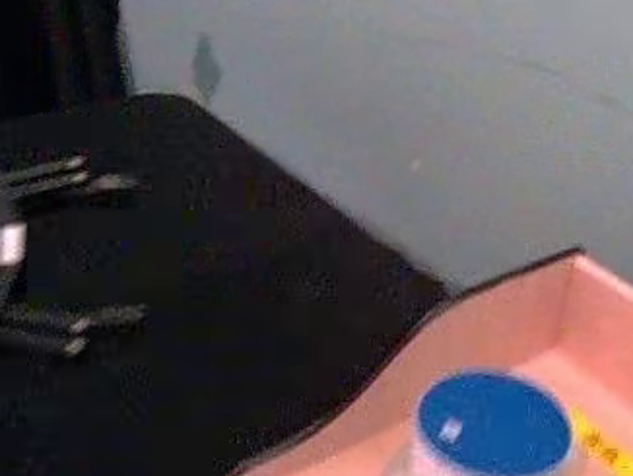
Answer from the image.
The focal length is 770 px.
> Please determine how far apart pixel (x=261, y=385) and pixel (x=626, y=300) are. (Unit: cm)
23.9 cm
> does pixel (x=189, y=16) exceed 140 cm in distance from the camera
Yes or no?
No
> From where this photo was taken, how far away is pixel (x=288, y=290), in cm?
56.1 cm
> Has pixel (x=579, y=206) got more than 20 cm of space between it and the camera? Yes or no?
Yes
> Is pixel (x=626, y=300) at a shallower depth than pixel (x=39, y=195)? Yes or no?
Yes
